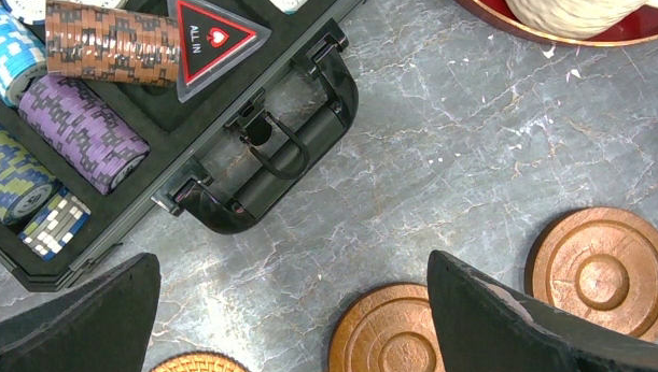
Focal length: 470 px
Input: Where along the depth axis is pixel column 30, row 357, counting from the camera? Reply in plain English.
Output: That's 7.3 cm.
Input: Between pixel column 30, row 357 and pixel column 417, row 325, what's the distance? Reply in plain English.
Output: My estimate is 28.4 cm.
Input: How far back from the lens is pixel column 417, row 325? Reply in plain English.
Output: Somewhere near 32.5 cm.
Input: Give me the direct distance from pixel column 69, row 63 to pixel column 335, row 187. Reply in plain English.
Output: 18.3 cm or so.
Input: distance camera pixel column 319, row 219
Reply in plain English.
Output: 33.1 cm or so.
